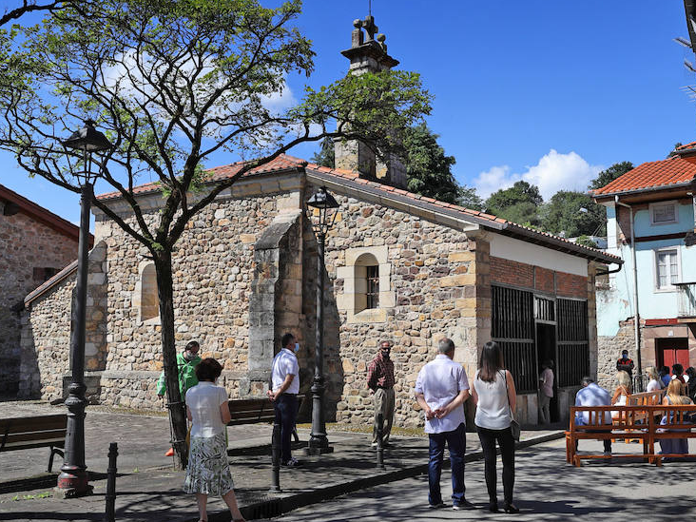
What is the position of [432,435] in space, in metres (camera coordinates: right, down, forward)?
(0.88, 1.81, 8.05)

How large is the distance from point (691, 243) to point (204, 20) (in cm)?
2082

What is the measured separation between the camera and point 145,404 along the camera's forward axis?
64.1 ft

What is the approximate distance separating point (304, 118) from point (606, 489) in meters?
6.75

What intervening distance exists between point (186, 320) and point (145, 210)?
11.3ft

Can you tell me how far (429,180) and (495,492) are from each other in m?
28.0

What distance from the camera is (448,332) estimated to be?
1500 cm

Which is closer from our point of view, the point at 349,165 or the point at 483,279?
the point at 483,279

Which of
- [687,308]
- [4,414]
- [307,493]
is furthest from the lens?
[687,308]

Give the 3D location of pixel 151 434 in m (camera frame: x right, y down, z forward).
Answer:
(-3.69, 3.28, 15.20)

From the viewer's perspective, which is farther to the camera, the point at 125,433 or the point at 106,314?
the point at 106,314

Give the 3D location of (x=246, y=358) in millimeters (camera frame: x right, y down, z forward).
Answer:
(-2242, 2194, 17792)

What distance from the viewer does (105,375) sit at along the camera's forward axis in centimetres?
2035

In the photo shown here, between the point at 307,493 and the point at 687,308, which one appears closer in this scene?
the point at 307,493

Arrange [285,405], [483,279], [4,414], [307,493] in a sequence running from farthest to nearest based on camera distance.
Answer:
[4,414]
[483,279]
[285,405]
[307,493]

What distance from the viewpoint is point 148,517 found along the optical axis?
7.50 meters

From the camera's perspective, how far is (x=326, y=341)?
1680 centimetres

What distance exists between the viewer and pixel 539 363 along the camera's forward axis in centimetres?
1750

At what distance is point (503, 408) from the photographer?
302 inches

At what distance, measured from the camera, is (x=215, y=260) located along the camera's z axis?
18.6 metres

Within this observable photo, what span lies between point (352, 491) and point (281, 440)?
1.43m

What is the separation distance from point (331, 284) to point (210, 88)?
6.38m

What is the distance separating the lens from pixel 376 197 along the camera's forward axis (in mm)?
16171
